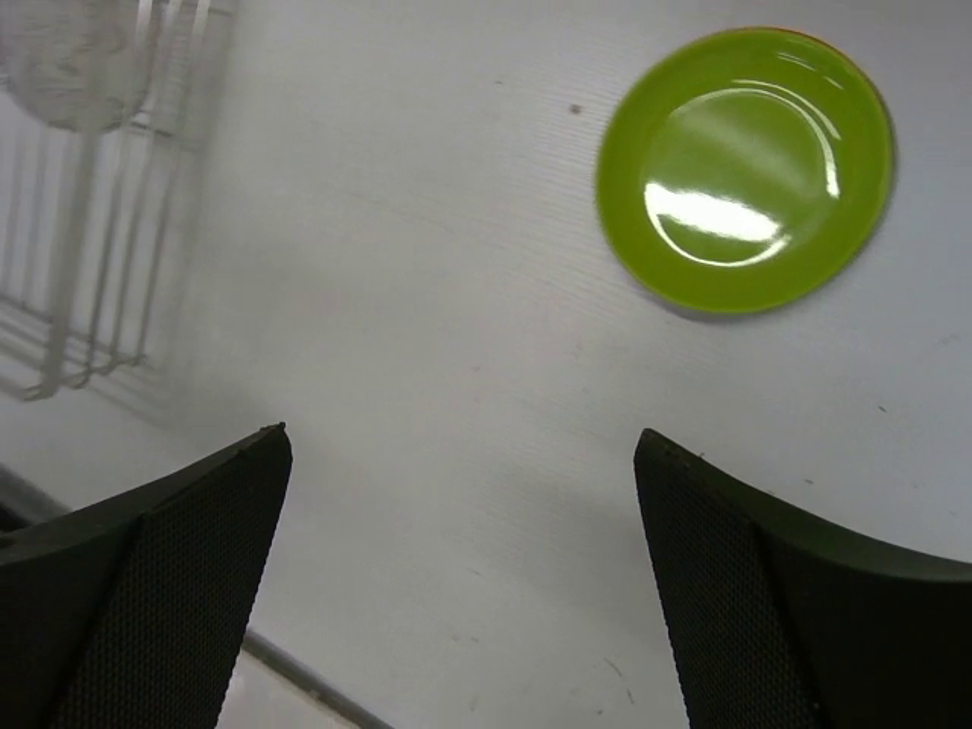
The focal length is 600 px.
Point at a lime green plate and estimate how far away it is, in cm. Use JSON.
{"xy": [747, 160], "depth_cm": 33.5}
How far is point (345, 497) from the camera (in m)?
0.47
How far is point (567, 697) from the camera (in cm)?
42.1
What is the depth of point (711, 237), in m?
0.35
